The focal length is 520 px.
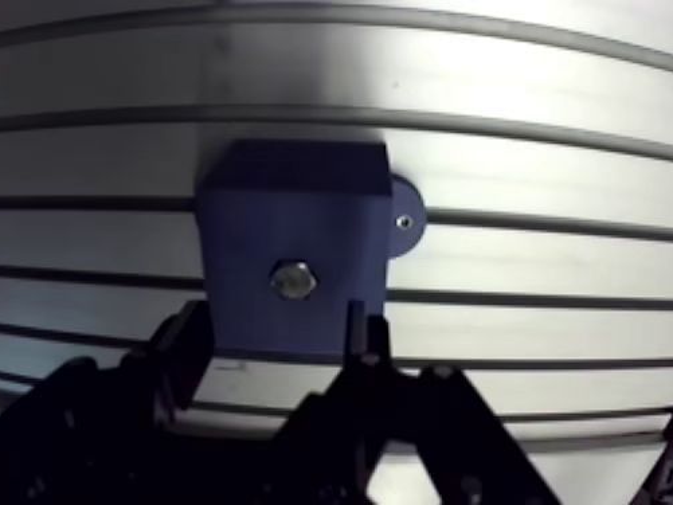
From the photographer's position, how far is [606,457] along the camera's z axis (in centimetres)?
33.6

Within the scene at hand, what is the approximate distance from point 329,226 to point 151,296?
15.8 centimetres

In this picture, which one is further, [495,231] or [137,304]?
[137,304]

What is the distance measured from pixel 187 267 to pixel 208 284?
86mm

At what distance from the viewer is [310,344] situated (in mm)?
217

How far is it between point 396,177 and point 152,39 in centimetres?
14.0

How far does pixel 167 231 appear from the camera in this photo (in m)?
0.277

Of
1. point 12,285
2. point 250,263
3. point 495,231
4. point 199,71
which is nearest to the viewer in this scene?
point 250,263

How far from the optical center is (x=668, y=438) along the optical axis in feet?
1.110

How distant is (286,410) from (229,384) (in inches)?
1.84

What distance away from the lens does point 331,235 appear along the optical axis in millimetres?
194

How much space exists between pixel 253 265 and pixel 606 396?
0.894 feet

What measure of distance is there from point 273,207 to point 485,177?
4.66 inches

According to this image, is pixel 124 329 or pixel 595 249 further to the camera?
pixel 124 329

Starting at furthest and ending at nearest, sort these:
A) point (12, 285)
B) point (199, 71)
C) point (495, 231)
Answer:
point (12, 285) → point (495, 231) → point (199, 71)

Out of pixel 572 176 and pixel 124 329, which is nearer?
pixel 572 176

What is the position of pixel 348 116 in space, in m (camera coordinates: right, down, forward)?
(0.005, -0.067, 0.247)

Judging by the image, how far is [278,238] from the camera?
19.6 centimetres

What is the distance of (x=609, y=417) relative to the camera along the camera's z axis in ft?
1.098

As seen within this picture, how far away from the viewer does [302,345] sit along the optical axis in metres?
0.218

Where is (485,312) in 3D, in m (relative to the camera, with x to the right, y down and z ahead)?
(0.087, 0.035, 0.292)

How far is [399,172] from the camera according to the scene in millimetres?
253

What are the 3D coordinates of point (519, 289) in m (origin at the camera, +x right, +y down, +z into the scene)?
(0.104, 0.021, 0.281)
